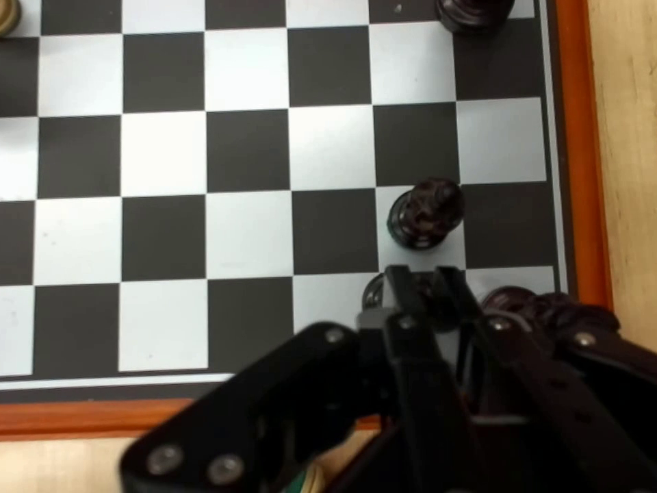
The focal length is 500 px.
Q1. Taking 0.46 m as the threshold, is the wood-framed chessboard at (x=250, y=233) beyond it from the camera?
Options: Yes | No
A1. No

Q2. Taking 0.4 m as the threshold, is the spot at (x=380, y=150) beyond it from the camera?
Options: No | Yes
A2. No

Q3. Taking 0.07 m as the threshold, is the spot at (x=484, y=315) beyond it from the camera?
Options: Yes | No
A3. Yes

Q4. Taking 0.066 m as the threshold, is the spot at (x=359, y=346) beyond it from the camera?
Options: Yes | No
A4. Yes

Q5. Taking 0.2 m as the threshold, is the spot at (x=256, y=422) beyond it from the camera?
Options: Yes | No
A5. No

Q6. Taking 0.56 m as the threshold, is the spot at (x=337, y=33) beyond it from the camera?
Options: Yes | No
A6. No

